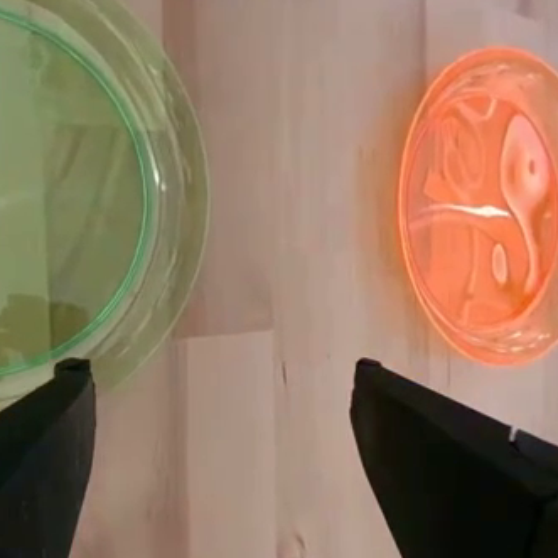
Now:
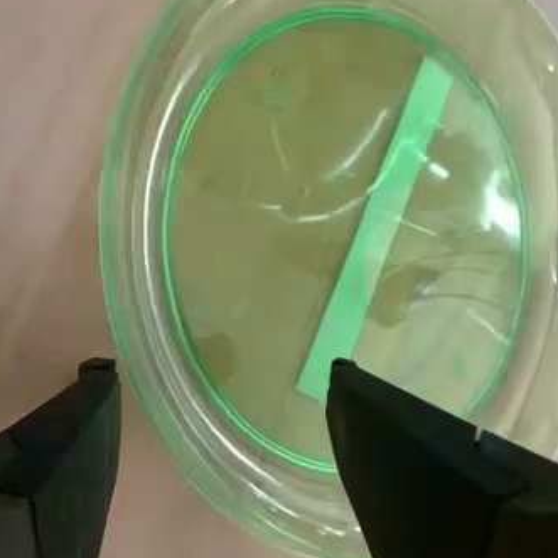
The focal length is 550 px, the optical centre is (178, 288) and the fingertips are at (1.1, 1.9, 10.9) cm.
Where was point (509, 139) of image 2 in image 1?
[88, 35]
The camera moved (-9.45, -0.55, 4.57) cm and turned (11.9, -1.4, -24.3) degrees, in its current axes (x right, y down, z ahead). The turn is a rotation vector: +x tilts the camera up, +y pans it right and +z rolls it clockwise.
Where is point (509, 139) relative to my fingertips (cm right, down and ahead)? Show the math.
Match in image 1: (88, 35)
Lens distortion: small
Corrected for the turn = (88, 35) rotated by (-11.9, 1.4, 24.3) degrees = (188, 150)
Disparity in x = 188 - 509 = -321 px
Pixels from centre = 188 - 178 = 10 px
Depth = (focal length · move right - pixels from centre · move ahead) / disparity = (550 · (-9.45) - 10 · 4.57) / (-321) = (-5197.5 - 45.7) / (-321) = -5243.2 / (-321) = 16.3 cm
Right of the camera = (x - centre x) · depth / focal length = (509 - 178) · 16.3 / 550 = 9.8 cm
Down from the camera = (y - centre y) · depth / focal length = (139 - 288) · 16.3 / 550 = -4.4 cm
From the fingertips = (right, down, depth) - fingertips = (9.8, -4.4, 16.3) - (1.1, 1.9, 10.9) = (8.7, -6.3, 5.4) cm
Between the fingers? no
